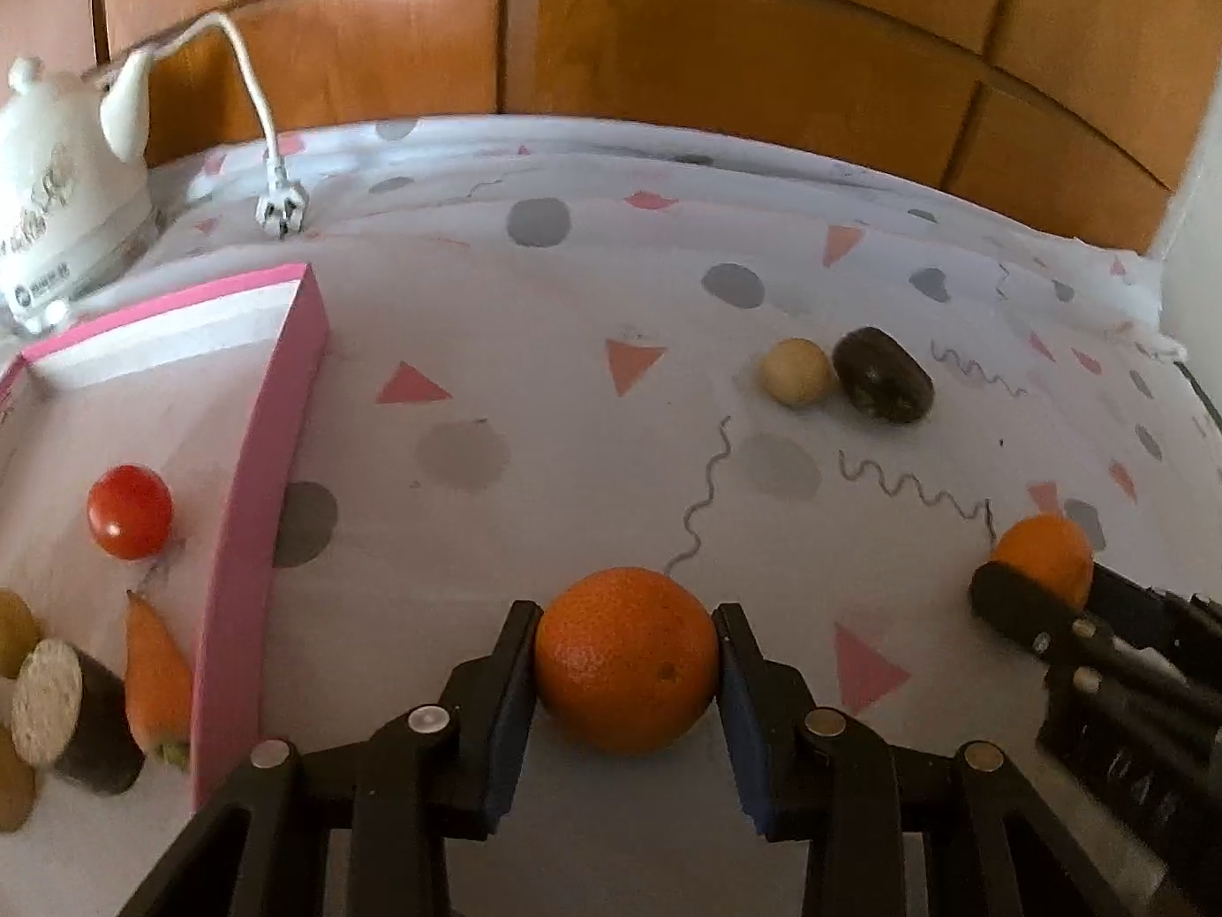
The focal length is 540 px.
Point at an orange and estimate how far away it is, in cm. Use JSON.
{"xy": [627, 660], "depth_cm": 9.3}
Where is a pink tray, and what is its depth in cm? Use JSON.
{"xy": [252, 530], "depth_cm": 10.9}
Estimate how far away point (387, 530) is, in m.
0.138
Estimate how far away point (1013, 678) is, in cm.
12.9
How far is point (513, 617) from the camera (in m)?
0.110
